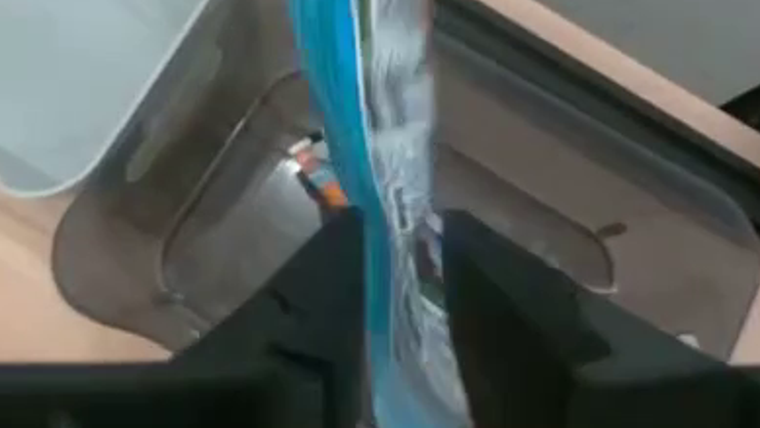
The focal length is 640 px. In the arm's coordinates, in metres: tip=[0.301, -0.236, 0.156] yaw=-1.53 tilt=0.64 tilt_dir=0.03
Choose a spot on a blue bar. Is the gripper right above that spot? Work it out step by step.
Blue bar: pixel (370, 61)
Where the gripper would land: (400, 235)
Error right in the image ≈ -0.006 m
Error up in the image ≈ 0.029 m
Image right, in the arm's axes = (cos(yaw), sin(yaw)) = (cos(-1.53), sin(-1.53)) = (0.041, -0.999)
Image up, in the arm's axes = (-sin(yaw), cos(yaw)) = (0.999, 0.041)
Move = error right × image right + error up × image up = -0.006 × (0.041, -0.999) + 0.029 × (0.999, 0.041) = (0.029, 0.007) m
Target = tip + move = (0.301, -0.236) + (0.029, 0.007) = (0.330, -0.229) m
Distance to move = √(0.029² + 0.007²) = 0.030 m
Lined up (within 0.02 m)? 0.030 ≥ 0.02, so no
